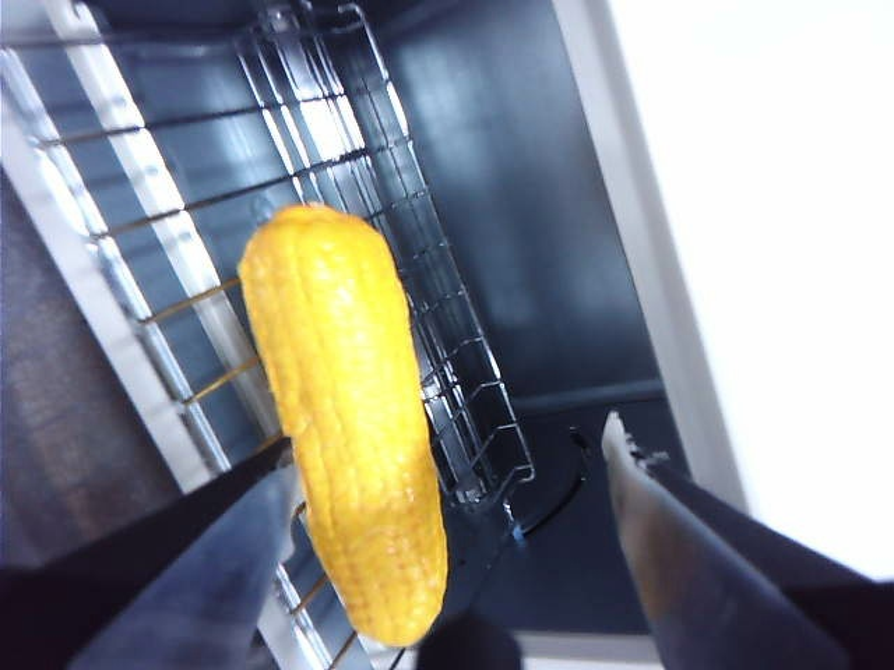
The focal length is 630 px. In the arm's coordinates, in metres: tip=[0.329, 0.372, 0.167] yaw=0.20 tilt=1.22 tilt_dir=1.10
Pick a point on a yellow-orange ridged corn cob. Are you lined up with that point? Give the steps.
Yellow-orange ridged corn cob: pixel (351, 420)
Spot straight below the gripper: (45, 510)
Gap right in the image ≈ 0.012 m
Gap up in the image ≈ 0.017 m
Image right, in the arm's axes = (cos(yaw), sin(yaw)) = (cos(0.20), sin(0.20)) = (0.980, 0.199)
Image up, in the arm's axes = (-sin(yaw), cos(yaw)) = (-0.199, 0.980)
Move = gap right × image right + gap up × image up = 0.012 × (0.980, 0.199) + 0.017 × (-0.199, 0.980) = (0.008, 0.019) m
New position = tip + move = (0.329, 0.372) + (0.008, 0.019) = (0.337, 0.391) m
Distance to move = √(0.008² + 0.019²) = 0.021 m
Lined up (within 0.02 m)? 0.021 ≥ 0.02, so no
